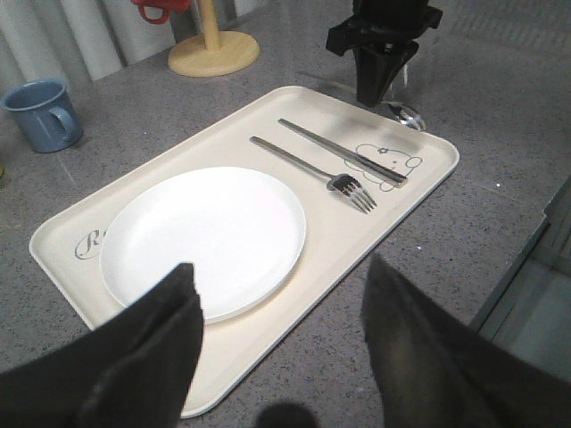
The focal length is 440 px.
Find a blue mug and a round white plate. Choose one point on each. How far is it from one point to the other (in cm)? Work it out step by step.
Blue mug: at (40, 107), depth: about 51.5 cm
Round white plate: at (228, 220), depth: about 42.6 cm
Gap in the image plane: about 26.3 cm
Depth gap = 51.5 - 42.6 = 8.9 cm
Total distance = sqrt(gap in the image plane^2 + depth gap^2) = sqrt(26.3^2 + 8.9^2) = 27.8 cm
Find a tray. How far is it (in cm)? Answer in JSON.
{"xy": [342, 234], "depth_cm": 40.0}
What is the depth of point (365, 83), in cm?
46.7
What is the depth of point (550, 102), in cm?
51.5
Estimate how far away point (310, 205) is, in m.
0.431
